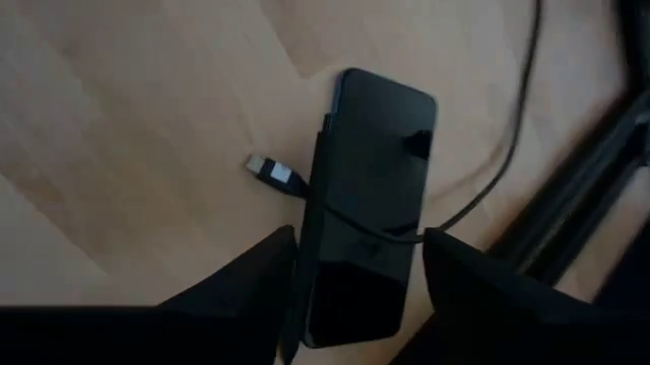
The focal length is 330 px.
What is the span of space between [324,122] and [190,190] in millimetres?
73

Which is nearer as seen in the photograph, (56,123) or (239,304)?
(239,304)

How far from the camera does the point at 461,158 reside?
0.224 meters

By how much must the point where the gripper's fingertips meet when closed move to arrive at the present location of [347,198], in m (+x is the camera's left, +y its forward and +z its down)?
(-0.001, 0.065, -0.011)

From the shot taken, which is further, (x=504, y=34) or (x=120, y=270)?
(x=504, y=34)

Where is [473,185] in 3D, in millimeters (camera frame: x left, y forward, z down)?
(-104, 232, 1)

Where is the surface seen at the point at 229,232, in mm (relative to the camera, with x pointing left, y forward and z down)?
(45, 156, 23)

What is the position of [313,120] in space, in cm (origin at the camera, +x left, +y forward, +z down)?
(0.6, 17.0, -3.3)

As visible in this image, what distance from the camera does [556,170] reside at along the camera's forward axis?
0.274 metres

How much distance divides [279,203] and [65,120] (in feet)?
0.304

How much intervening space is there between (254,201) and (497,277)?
11.5 centimetres

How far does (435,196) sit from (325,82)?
0.103 meters

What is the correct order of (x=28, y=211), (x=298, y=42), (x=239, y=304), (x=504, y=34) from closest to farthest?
(x=239, y=304), (x=28, y=211), (x=298, y=42), (x=504, y=34)

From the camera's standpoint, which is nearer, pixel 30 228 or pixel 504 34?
pixel 30 228

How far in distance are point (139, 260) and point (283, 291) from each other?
0.085 meters

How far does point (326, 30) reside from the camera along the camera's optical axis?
0.552 ft

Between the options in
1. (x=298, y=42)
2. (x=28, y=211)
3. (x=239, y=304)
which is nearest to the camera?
(x=239, y=304)

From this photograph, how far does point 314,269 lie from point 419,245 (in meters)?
0.071

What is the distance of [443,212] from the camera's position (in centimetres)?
21.9

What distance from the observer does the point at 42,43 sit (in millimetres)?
118

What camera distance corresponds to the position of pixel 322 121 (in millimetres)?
172

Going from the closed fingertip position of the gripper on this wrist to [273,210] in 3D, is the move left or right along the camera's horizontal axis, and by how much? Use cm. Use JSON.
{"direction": "left", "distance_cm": 3.6}

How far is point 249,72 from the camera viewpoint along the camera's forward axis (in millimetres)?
153

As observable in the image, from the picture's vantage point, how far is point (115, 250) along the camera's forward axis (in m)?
0.134

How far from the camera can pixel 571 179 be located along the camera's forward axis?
0.262m

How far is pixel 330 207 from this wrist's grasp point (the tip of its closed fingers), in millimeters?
62

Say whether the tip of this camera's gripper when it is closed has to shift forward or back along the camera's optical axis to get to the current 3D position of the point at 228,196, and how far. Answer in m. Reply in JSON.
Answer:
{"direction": "forward", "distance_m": 0.044}
